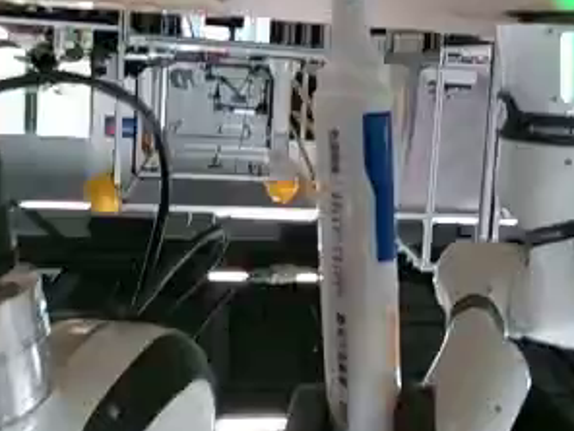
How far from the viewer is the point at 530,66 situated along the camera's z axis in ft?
2.657

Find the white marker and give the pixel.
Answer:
(363, 325)

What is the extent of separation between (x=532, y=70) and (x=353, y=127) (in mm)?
745

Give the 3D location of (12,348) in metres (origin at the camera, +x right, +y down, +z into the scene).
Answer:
(-0.101, 0.049, 0.307)

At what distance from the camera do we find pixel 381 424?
0.141m

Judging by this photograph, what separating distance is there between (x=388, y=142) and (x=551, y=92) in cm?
72.9

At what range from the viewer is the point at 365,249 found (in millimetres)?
132

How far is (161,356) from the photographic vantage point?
0.392m

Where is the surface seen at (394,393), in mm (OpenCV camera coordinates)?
(20, 33, 142)

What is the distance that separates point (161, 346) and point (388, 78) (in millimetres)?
291

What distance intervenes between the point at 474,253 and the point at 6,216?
26.71 inches

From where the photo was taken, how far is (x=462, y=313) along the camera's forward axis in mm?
860

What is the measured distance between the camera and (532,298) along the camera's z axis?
2.741 feet

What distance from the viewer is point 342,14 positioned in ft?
0.432

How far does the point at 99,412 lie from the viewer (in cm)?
34.7
